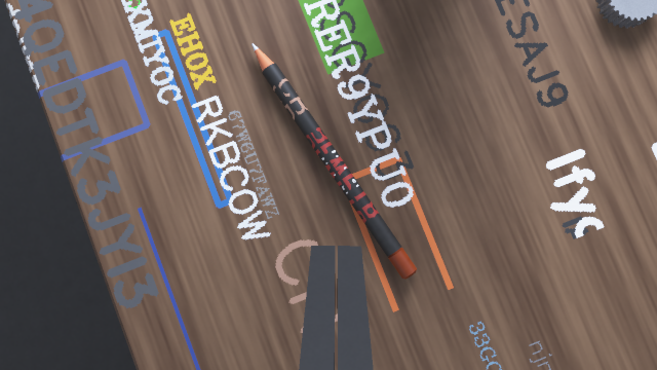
The camera's distance to the pen at (336, 165) comes out to 25.3 centimeters.
Measured in 3D, the distance from the surface at (18, 322) to the pen at (336, 165) is 118.3 centimeters.
When the surface at (241, 26) and the surface at (18, 322) are compared by distance to the camera, the closer is the surface at (241, 26).
Looking through the camera, the surface at (8, 115) is about 118.8 centimeters away.
